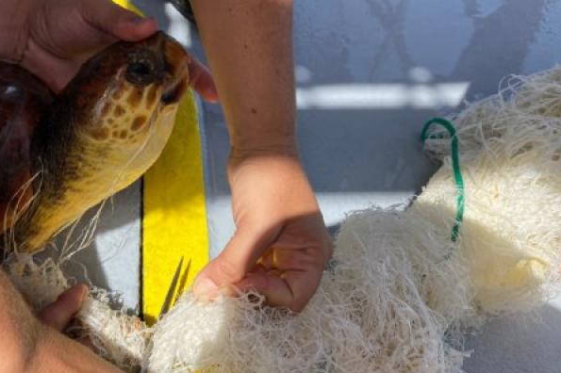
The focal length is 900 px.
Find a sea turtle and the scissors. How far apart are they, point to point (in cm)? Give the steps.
Sea turtle: pixel (35, 134), depth ≈ 92.9 cm
Scissors: pixel (175, 285), depth ≈ 95.1 cm
Offset across the image ≈ 21.4 cm
Depth offset = 95.1 - 92.9 = 2.2 cm
Distance = √(offset across the image² + depth offset²) = √(21.4² + 2.2²) = 21.5 cm
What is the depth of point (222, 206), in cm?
101.4
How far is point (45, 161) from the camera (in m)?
0.95
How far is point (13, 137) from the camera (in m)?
0.89
